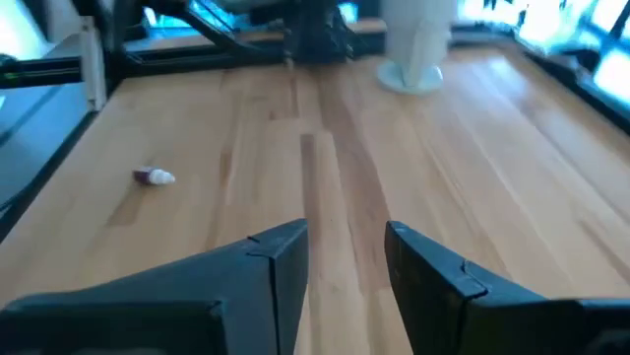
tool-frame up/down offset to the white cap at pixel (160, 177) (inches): down by 2.9
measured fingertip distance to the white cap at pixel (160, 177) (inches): 12.8
